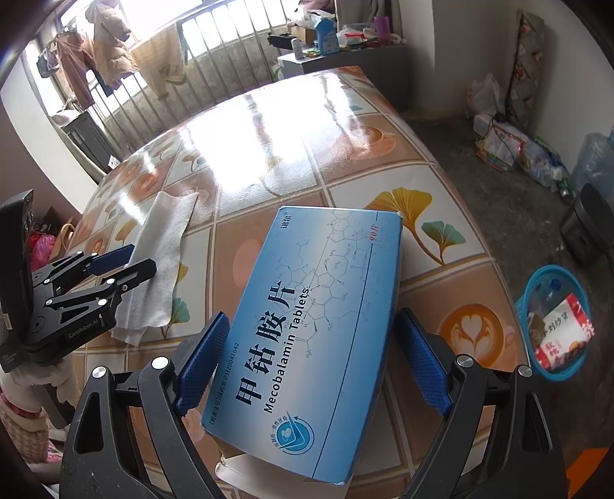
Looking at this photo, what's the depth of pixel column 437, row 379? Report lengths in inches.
2.6 in
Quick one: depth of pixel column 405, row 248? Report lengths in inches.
5.5 in
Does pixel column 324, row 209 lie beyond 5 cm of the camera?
Yes
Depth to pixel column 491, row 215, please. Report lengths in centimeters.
65.2 cm
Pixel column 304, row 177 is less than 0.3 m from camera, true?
Yes
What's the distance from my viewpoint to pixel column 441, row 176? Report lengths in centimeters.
16.9 cm
